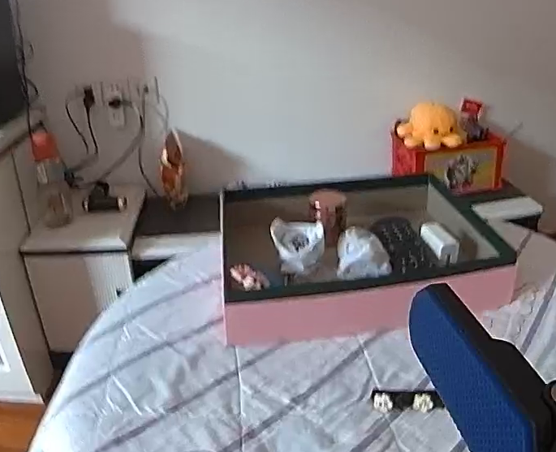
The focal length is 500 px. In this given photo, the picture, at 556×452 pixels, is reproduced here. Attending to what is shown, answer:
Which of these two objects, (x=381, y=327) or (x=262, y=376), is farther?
(x=381, y=327)

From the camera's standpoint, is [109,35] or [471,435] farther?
[109,35]

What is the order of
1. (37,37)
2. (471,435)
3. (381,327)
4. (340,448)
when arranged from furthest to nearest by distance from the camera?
(37,37) > (381,327) > (340,448) > (471,435)

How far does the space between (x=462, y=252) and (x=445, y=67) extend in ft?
3.764

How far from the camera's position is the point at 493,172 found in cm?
144.8

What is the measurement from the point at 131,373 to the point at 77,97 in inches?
47.93

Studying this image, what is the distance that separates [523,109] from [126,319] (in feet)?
5.277

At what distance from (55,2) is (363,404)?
1.403 metres

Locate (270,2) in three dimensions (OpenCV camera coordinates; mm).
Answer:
(-9, -648, 1362)

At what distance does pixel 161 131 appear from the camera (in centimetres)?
146.7

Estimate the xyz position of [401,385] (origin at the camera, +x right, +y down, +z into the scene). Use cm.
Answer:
(10.1, 13.0, 38.2)

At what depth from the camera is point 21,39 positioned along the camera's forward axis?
4.255ft

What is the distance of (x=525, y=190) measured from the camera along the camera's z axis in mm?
1738

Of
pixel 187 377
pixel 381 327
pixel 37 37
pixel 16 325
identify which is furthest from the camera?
pixel 37 37

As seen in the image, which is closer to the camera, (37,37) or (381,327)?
(381,327)

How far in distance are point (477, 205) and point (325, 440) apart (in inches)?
47.16

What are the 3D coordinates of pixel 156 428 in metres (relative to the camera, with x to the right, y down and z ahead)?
(-0.084, 0.152, 0.342)

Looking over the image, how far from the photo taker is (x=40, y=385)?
49.04 inches

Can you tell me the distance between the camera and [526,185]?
173.2 centimetres

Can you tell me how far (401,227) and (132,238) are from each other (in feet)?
2.910

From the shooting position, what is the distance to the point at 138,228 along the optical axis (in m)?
1.352

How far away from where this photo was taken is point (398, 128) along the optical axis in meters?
1.455

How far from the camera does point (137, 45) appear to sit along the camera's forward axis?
4.470 ft
